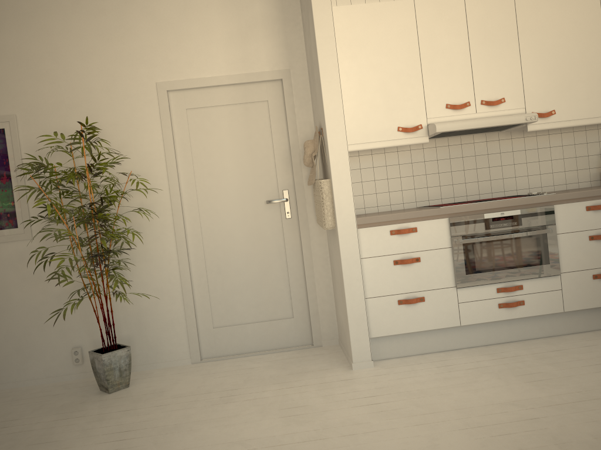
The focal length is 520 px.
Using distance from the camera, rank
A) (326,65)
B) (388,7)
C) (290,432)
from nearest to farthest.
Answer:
(290,432)
(326,65)
(388,7)

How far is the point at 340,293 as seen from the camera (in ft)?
11.3

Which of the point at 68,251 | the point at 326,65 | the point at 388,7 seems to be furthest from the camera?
the point at 68,251

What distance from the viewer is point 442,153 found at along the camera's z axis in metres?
3.84

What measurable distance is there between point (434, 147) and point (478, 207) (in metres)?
0.74

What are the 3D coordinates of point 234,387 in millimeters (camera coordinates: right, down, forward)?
(-400, 1010, 3152)

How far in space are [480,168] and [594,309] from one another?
122cm

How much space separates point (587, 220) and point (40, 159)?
351 cm

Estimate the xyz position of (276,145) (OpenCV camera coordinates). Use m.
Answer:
(-0.18, -0.55, 3.79)

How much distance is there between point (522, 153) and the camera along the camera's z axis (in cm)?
388

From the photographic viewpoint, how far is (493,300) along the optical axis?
3.32 metres

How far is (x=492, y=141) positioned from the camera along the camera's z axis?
12.7 feet

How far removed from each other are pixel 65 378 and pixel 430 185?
2.97 m

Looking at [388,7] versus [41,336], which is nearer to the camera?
[388,7]

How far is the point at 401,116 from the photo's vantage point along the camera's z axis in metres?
3.48

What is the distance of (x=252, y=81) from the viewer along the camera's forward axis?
147 inches

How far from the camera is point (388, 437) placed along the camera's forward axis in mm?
2272

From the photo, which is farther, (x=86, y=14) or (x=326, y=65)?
(x=86, y=14)

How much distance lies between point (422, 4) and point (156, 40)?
6.05 feet

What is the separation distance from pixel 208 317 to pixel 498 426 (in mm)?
2171

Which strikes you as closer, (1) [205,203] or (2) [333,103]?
(2) [333,103]

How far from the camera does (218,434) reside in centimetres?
251

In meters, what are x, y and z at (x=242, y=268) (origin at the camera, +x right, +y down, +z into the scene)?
(-0.42, 0.34, 3.80)
